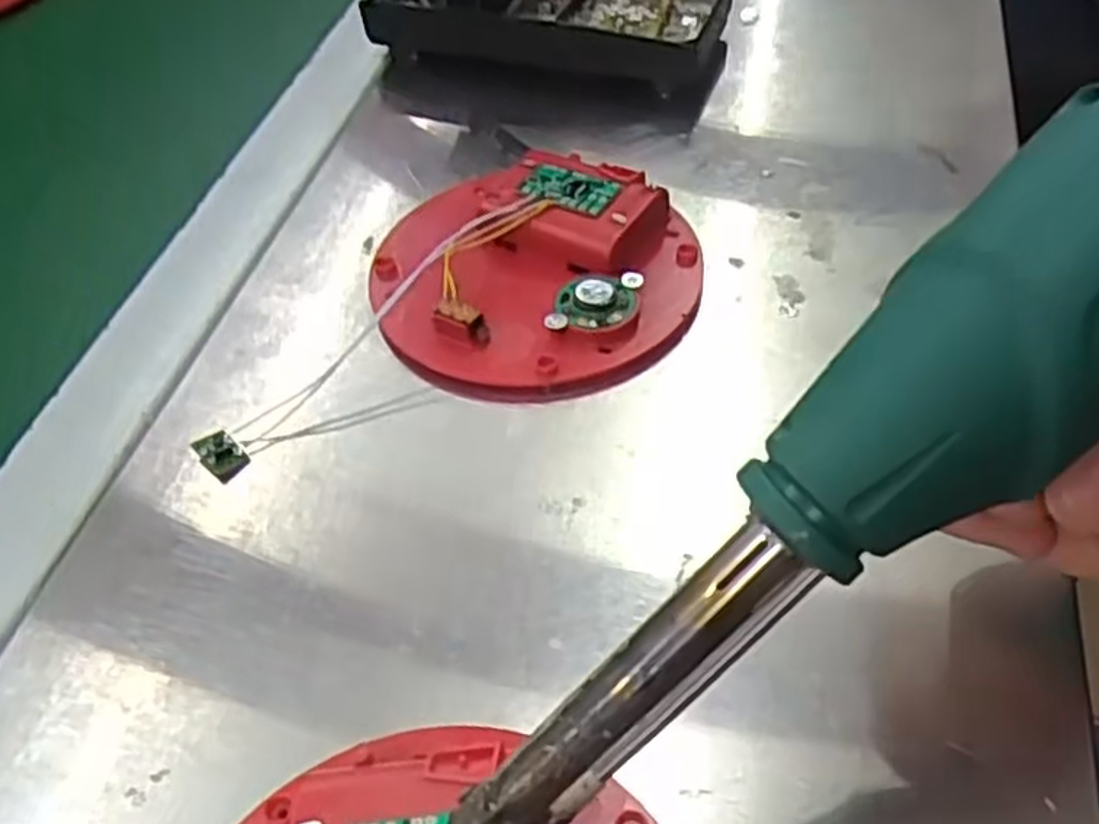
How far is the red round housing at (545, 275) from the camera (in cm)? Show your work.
Edges: (367, 275), (703, 275)
Physical size ≈ 12.3 cm
Apparent size = 703 − 367 = 336 px
Focal length ≈ 950 px
Depth = focal length × physical size ÷ apparent size = 950 × 12.3 ÷ 336 = 34.8 cm
